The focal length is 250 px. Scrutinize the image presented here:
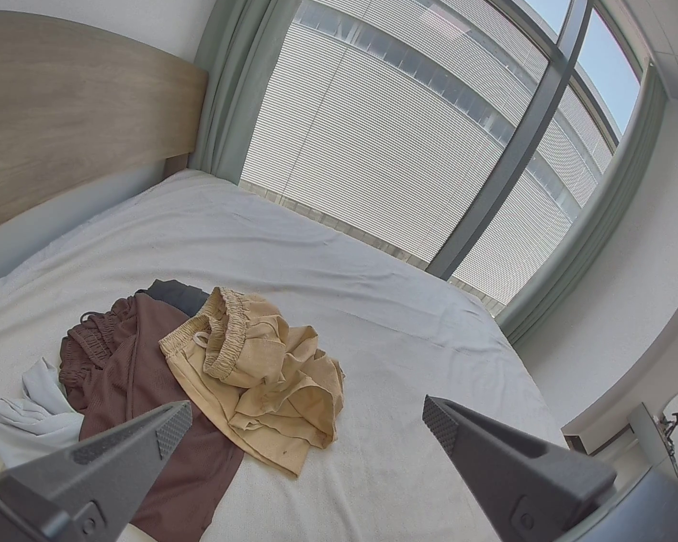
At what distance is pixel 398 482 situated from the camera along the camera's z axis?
372 mm

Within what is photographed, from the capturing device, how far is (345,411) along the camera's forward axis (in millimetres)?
455

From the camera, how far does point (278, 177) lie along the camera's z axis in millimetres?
1265

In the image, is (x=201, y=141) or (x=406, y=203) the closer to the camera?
(x=201, y=141)

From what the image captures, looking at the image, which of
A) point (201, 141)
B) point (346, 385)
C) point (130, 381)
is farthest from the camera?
point (201, 141)

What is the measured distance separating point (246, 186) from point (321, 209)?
1.446 ft

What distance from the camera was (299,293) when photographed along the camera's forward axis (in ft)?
2.24

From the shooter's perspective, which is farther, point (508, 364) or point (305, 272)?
point (508, 364)

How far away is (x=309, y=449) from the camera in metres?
0.35

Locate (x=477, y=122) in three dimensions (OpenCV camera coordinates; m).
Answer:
(0.815, -0.843, 1.231)

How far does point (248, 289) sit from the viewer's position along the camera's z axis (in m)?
0.58

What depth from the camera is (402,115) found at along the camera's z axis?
1.18 meters

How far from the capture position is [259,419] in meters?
0.34

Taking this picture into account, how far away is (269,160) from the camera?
3.976ft

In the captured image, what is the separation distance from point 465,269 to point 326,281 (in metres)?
1.18

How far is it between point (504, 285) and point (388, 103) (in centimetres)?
147.0

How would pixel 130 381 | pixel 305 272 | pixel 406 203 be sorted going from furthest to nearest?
pixel 406 203, pixel 305 272, pixel 130 381

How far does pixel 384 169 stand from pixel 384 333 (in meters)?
0.95

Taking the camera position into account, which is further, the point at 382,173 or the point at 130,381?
the point at 382,173

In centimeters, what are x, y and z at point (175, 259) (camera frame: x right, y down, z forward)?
(-39.5, -3.2, 52.6)

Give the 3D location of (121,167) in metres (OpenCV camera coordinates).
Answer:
(-0.650, -0.329, 0.552)

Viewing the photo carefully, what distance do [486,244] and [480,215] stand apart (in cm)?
21.2

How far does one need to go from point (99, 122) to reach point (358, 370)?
2.968ft
